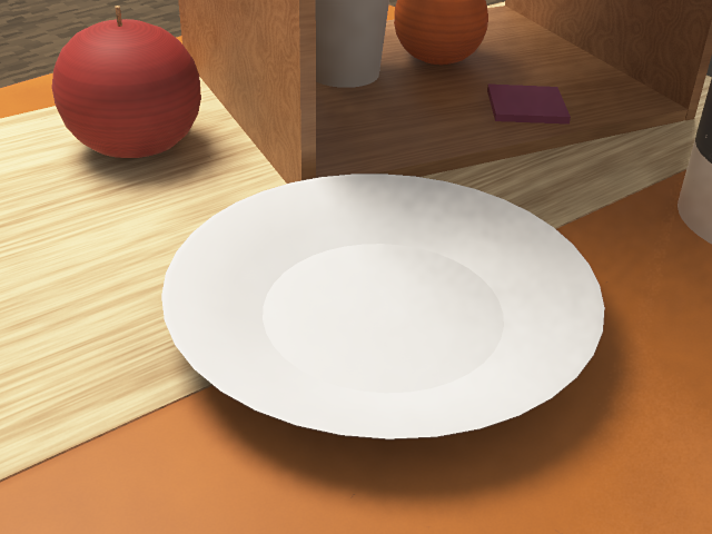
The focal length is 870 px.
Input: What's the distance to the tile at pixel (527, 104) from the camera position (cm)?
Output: 54.4 cm.
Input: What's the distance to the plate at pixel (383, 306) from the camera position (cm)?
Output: 38.3 cm.
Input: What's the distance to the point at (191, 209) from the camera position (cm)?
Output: 45.4 cm.
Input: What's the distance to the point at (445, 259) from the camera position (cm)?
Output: 41.5 cm.
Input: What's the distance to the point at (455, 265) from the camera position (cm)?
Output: 41.1 cm.
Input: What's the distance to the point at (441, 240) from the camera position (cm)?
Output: 42.3 cm.
